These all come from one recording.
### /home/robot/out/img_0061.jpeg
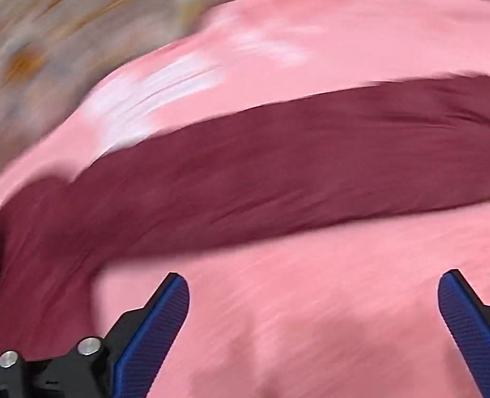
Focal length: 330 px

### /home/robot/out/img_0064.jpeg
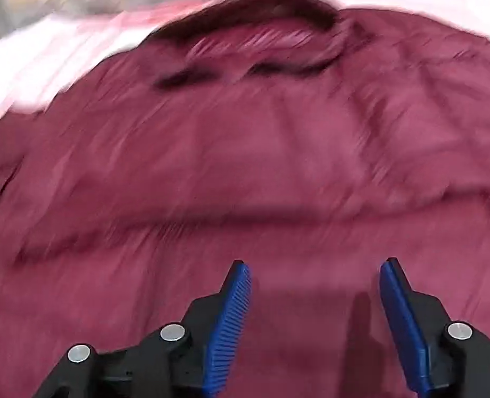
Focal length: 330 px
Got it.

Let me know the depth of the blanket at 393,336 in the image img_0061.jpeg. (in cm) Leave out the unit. 14.8
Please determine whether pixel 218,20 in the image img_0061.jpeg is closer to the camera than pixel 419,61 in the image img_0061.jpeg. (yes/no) no
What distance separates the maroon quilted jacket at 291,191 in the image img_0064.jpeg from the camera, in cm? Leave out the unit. 19.5
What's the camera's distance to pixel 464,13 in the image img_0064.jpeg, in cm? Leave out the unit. 32.7
